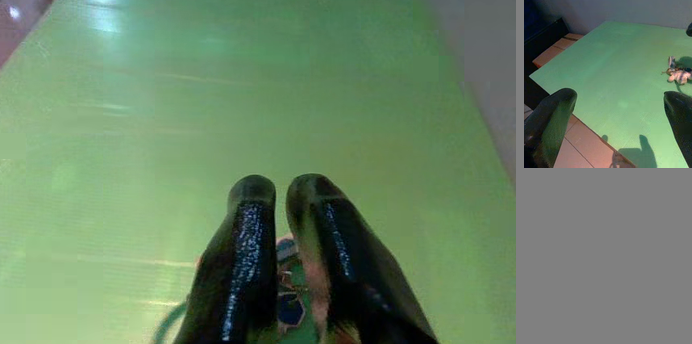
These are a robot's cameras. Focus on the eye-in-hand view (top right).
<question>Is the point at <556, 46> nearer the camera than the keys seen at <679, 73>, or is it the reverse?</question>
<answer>the keys seen at <679, 73></answer>
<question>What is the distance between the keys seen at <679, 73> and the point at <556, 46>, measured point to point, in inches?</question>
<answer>approximately 28.0 in</answer>
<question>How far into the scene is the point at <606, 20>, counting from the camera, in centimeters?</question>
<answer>approximately 67.7 cm</answer>
